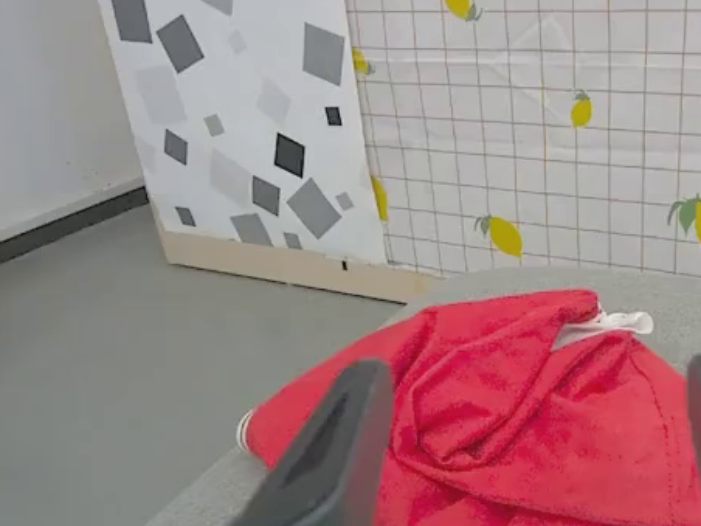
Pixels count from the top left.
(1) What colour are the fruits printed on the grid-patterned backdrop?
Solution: Yellow, with green leaves
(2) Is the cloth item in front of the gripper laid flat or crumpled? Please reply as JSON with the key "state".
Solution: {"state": "crumpled"}
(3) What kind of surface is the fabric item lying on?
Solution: It is lying on a plain grey surface.
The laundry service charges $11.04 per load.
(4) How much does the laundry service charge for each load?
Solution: $11.04 per load
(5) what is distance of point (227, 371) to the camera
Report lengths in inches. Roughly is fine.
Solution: 51
